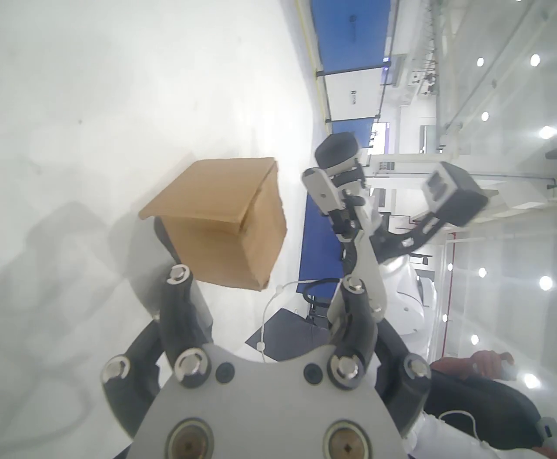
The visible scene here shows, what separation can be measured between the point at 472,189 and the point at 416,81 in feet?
23.001

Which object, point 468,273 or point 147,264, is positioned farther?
point 468,273

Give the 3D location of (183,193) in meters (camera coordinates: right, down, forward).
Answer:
(-0.064, -0.027, 0.153)

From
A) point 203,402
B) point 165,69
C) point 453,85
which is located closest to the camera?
point 203,402

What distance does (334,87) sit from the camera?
12.074 ft

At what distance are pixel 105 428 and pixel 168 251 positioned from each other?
0.133m

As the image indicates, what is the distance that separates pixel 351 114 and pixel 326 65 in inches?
52.00

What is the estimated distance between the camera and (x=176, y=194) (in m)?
0.155

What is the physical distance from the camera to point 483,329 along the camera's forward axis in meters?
4.558

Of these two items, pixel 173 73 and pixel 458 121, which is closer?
pixel 173 73

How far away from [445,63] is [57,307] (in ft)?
23.487

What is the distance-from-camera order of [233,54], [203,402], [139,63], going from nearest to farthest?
[203,402] → [139,63] → [233,54]

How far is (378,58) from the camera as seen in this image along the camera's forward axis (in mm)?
2936

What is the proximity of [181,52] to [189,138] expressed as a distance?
0.230 ft

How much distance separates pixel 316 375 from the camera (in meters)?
0.060

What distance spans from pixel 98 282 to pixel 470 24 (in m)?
7.114

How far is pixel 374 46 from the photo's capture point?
2774 millimetres

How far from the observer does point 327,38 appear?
2797 millimetres

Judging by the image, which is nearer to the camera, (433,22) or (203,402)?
(203,402)

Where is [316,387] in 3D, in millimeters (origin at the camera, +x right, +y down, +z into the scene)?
(13, 44, 56)

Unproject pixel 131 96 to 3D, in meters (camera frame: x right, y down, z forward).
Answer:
(-0.095, -0.090, 0.135)

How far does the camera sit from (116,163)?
0.429 feet

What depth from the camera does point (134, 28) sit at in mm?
129
